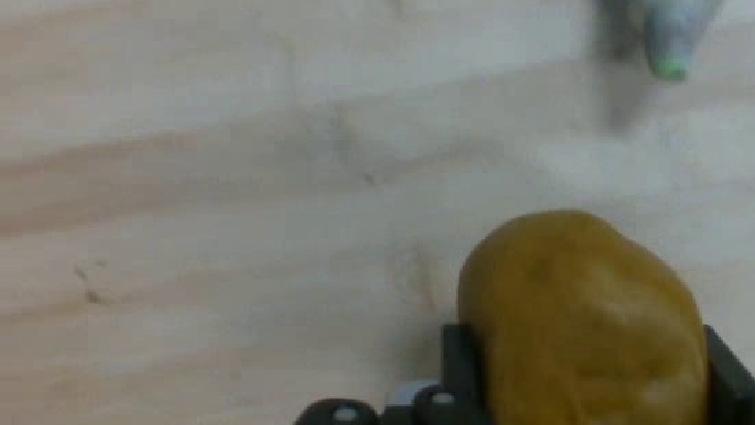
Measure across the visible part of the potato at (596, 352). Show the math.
Actual size: about 4.2 cm
Opposite edges: (483, 352), (706, 352)
Size in pixels = 706 - 483 = 223 px
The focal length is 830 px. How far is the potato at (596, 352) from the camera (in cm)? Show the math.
Distance = focal length * actual size / size in pixels = 830 * 4.2 / 223 = 15.6 cm
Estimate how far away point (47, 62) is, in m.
0.26
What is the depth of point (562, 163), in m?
0.26
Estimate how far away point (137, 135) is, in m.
0.26
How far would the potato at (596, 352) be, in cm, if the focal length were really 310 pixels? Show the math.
Distance = focal length * actual size / size in pixels = 310 * 4.2 / 223 = 5.8 cm
